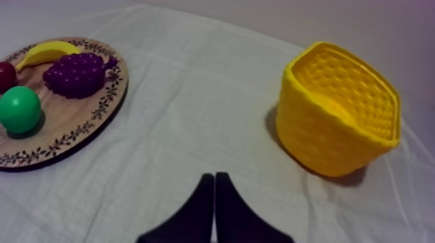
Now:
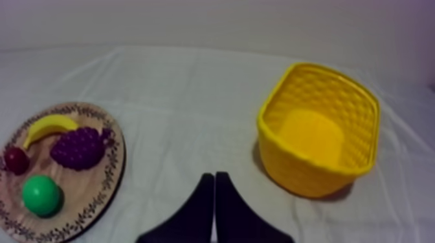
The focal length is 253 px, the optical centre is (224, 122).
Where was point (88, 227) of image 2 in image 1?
[62, 155]
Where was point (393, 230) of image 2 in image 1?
[403, 229]
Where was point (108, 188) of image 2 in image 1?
[98, 118]
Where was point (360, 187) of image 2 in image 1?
[372, 178]
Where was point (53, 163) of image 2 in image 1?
[43, 87]
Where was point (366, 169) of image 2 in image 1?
[392, 143]
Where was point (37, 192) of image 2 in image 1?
[16, 103]
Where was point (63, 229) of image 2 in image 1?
[32, 153]
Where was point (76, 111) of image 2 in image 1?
[82, 45]
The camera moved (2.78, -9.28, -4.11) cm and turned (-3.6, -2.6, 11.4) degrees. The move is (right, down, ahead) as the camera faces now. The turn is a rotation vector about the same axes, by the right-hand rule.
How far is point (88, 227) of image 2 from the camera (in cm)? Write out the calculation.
Match in image 1: (62, 155)
Lens distortion: too large to triangulate
Depth by eye ≈ 31.0 cm
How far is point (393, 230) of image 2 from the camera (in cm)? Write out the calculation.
Match in image 1: (403, 229)
Lens distortion: too large to triangulate
Depth by eye ≈ 32.3 cm
